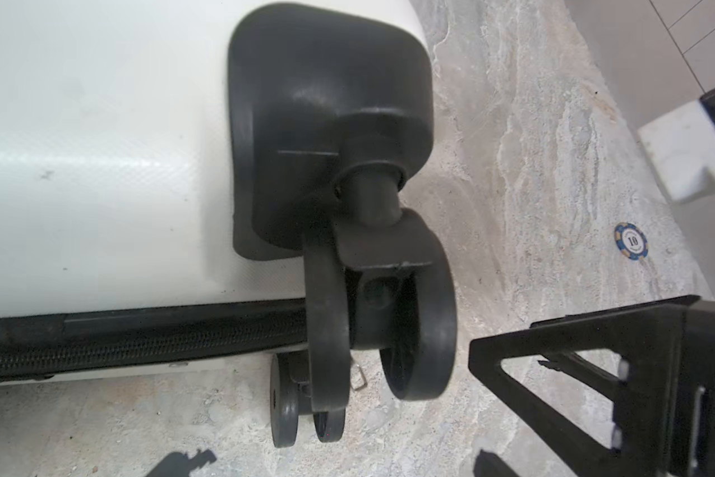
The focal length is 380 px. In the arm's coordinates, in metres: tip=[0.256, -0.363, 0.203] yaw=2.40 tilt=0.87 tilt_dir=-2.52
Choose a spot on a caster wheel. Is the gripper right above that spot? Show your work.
Caster wheel: at (284, 389)
Going straight down, the gripper lands at: (263, 433)
Offset right in the image ≈ 0.009 m
Offset up in the image ≈ 0.026 m
Image right, in the arm's axes = (cos(yaw), sin(yaw)) = (cos(2.40), sin(2.40)) = (-0.737, 0.675)
Image up, in the arm's axes = (-sin(yaw), cos(yaw)) = (-0.675, -0.737)
Move = offset right · image right + offset up · image up = 0.009 · (-0.737, 0.675) + 0.026 · (-0.675, -0.737) = (-0.024, -0.013) m
Target = tip + move = (0.256, -0.363) + (-0.024, -0.013) = (0.232, -0.376) m
Distance to move = √((-0.024)² + (-0.013)²) = 0.027 m
Lined up (within 0.02 m)? 0.027 ≥ 0.02, so no
